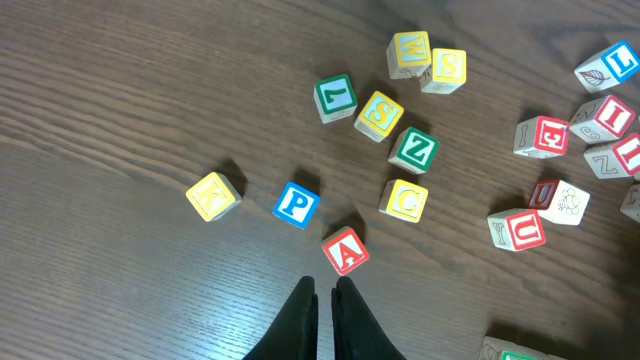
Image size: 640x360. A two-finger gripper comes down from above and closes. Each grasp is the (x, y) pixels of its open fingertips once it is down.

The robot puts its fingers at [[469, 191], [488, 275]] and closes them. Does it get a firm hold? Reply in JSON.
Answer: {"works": false, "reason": "slips"}

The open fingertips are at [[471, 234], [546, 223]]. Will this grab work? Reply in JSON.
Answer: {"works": false, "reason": "blocked"}

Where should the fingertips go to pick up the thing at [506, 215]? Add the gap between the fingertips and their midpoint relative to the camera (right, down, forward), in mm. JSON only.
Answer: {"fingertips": [[502, 201], [516, 253]], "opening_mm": 50, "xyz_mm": [173, 43, 299]}

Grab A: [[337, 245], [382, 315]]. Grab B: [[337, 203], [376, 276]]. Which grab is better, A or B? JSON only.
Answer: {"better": "B", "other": "finger_hits_object"}

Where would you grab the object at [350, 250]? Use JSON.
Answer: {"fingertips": [[318, 263], [367, 232]]}

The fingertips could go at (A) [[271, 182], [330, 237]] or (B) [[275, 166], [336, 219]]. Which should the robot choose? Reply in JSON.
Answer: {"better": "B", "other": "blocked"}

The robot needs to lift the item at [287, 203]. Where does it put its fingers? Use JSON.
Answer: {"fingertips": [[271, 191], [323, 218]]}

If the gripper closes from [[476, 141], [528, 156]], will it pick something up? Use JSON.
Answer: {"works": false, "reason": "finger_hits_object"}

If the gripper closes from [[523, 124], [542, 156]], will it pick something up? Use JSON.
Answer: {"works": false, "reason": "too_narrow"}

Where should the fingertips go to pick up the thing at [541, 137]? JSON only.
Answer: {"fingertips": [[519, 116], [547, 163]]}

